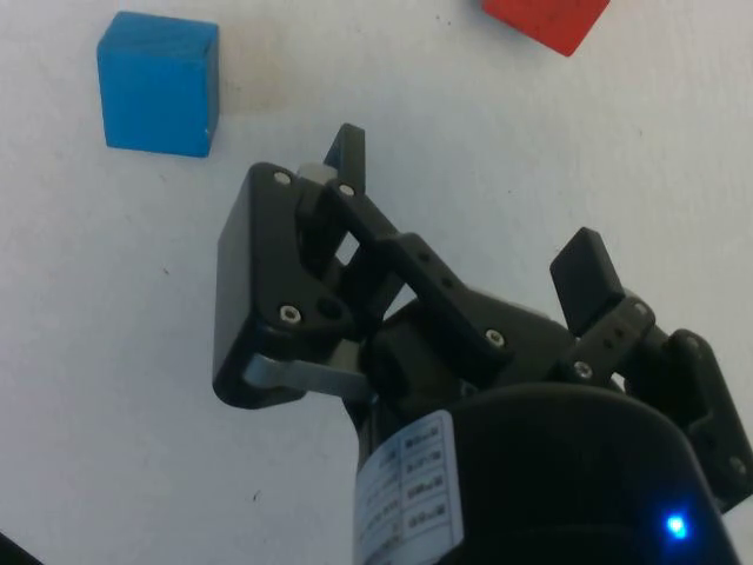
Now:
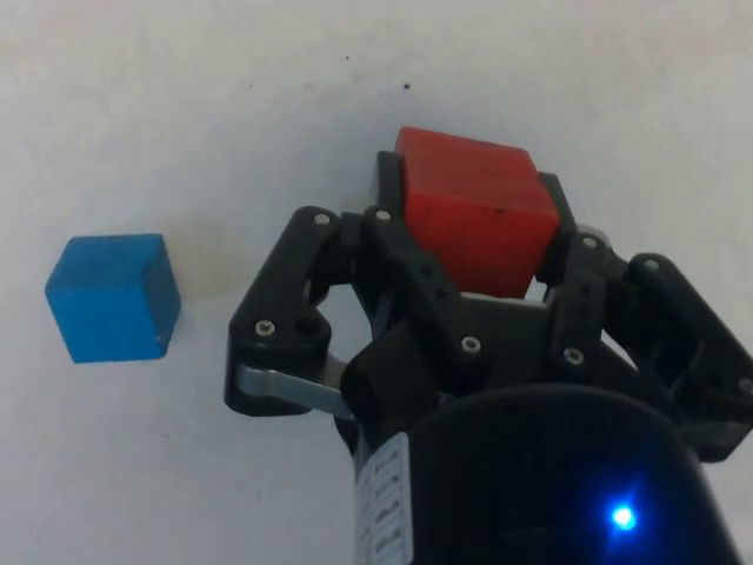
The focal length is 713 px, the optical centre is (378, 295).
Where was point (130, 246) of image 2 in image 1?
[184, 29]
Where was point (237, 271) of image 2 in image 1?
[287, 86]
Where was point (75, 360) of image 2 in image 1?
[108, 141]
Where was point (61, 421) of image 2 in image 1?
[54, 236]
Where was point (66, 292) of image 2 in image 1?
[120, 56]
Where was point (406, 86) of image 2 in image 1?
out of view
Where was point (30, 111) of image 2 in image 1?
out of view
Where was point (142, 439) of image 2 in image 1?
[139, 271]
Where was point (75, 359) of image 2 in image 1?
[108, 139]
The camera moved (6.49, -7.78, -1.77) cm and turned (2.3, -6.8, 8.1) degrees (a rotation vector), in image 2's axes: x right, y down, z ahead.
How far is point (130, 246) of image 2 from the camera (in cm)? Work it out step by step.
Same point in image 1: (184, 29)
Lens distortion: small
Without the rotation = (184, 29) rotated by (-2.3, 6.8, -8.1) degrees = (242, 91)
Parallax in y = 91 - 246 = -155 px
Pixels from centre = 91 - 295 = -204 px
Depth = (focal length * move down - pixels from centre * move ahead) / parallax = (713 * (-7.78) - (-204) * (-1.77)) / (-155) = (-5547.14 - 361.08) / (-155) = -5908.22 / (-155) = 38.1 cm
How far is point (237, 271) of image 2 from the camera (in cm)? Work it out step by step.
Same point in image 1: (287, 86)
Lens distortion: small
Without the rotation = (287, 86) rotated by (-2.3, 6.8, -8.1) degrees = (346, 127)
Parallax in y = 127 - 271 = -144 px
Pixels from centre = 127 - 295 = -168 px
Depth = (focal length * move down - pixels from centre * move ahead) / parallax = (713 * (-7.78) - (-168) * (-1.77)) / (-144) = (-5547.14 - 297.36) / (-144) = -5844.5 / (-144) = 40.6 cm
